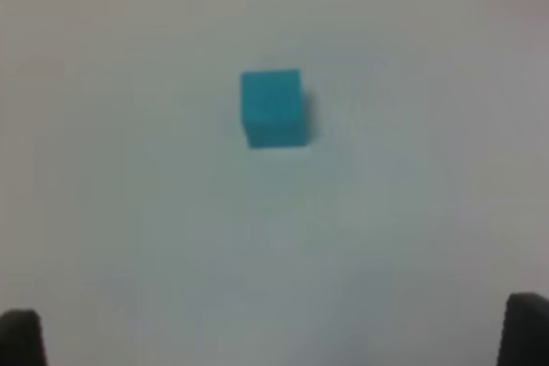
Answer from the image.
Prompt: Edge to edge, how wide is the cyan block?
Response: 3.7 centimetres

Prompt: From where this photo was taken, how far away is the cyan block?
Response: 33.4 centimetres

